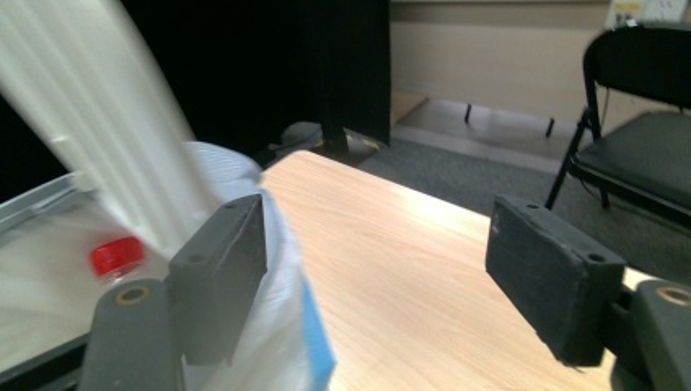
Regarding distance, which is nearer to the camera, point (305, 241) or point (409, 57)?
point (305, 241)

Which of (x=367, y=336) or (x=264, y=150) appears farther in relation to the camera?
(x=264, y=150)

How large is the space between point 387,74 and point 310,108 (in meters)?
0.505

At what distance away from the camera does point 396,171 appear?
66.23 inches

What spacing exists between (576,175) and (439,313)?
74.5 cm

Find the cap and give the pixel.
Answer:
[116, 254]

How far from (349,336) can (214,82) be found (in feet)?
4.100

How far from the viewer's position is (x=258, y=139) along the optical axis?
1.650 meters

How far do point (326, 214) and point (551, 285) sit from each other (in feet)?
1.553

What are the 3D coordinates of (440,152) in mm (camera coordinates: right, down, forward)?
(476, -212, 1759)

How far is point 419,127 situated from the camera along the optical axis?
6.513ft

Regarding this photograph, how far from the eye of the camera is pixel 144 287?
0.064 m

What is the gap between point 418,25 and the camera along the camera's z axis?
59.67 inches

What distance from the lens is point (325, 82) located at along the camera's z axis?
1.599 metres

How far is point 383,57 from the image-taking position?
4.427ft

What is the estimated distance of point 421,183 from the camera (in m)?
1.586

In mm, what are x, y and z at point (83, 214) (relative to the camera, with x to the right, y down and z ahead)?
(-169, 12, 228)

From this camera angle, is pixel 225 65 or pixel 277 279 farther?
pixel 225 65
